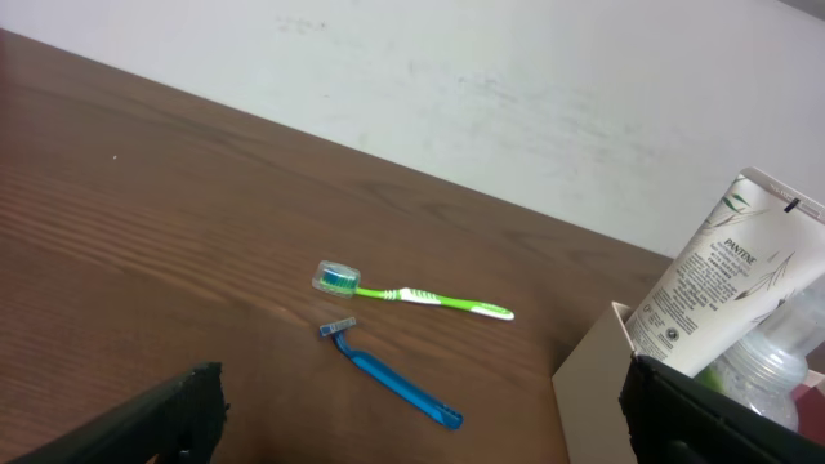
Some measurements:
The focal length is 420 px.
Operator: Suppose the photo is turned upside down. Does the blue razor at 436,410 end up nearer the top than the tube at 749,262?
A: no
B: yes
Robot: B: yes
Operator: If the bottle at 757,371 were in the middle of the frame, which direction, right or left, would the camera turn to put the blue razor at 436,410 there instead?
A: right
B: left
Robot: B: left
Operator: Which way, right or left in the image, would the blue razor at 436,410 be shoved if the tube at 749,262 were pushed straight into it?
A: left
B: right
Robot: A: left
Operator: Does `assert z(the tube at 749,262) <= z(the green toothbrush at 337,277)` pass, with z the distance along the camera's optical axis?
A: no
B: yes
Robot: B: yes
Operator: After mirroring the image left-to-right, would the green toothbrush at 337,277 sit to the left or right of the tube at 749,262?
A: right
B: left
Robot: A: right
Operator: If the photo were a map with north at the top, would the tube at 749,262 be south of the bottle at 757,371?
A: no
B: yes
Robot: A: no
